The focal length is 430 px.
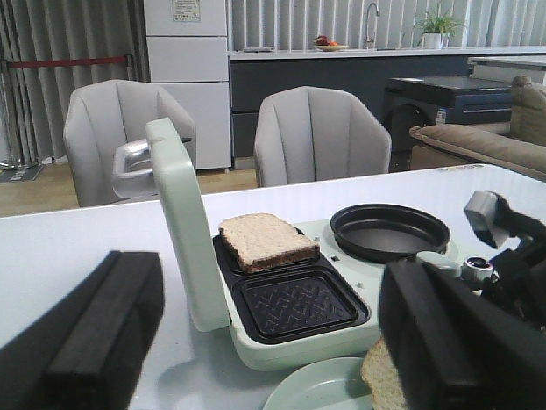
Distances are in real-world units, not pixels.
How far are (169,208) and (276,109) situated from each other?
116.3 centimetres

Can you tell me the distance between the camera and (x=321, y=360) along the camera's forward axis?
17.50 inches

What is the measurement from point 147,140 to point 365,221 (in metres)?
0.37

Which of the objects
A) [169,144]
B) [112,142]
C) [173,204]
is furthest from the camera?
[112,142]

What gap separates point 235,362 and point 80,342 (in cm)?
43.0

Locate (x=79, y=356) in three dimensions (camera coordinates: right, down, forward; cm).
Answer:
(-3.0, 2.4, 6.9)

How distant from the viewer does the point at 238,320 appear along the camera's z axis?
450 millimetres

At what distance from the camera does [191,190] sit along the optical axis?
1.073 ft

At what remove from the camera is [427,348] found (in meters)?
0.08

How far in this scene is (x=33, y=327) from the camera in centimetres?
7.4

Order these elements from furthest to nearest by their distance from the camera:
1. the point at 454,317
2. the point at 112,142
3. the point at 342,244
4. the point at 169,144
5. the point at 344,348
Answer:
1. the point at 112,142
2. the point at 342,244
3. the point at 344,348
4. the point at 169,144
5. the point at 454,317

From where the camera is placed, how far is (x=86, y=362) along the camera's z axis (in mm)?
68

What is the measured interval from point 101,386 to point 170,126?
0.44 metres

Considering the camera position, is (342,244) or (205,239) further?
(342,244)

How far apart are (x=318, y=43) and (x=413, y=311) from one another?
12.566ft

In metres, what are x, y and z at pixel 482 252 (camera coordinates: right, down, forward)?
(0.341, 0.077, 0.709)

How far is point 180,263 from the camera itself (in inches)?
14.16

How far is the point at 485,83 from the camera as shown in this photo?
2209mm

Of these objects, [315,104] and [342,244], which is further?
[315,104]

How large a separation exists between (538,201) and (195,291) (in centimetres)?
83.6

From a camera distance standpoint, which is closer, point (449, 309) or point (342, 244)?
point (449, 309)

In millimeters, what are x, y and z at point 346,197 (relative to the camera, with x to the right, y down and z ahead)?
(161, -17, 942)

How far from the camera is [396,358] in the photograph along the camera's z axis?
0.10m
